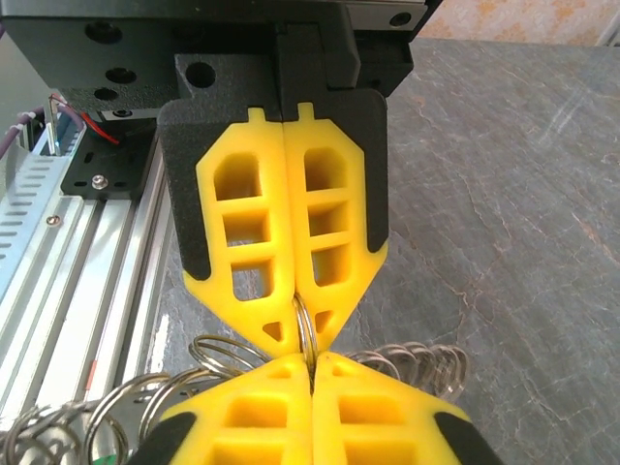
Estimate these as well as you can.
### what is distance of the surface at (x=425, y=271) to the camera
12.7 in

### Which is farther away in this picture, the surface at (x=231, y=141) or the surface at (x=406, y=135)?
The surface at (x=406, y=135)

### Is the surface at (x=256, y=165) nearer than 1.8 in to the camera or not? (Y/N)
N

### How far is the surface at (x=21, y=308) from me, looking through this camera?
10.8 in

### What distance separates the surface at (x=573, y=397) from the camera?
10.5 in

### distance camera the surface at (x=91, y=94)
3.7 in

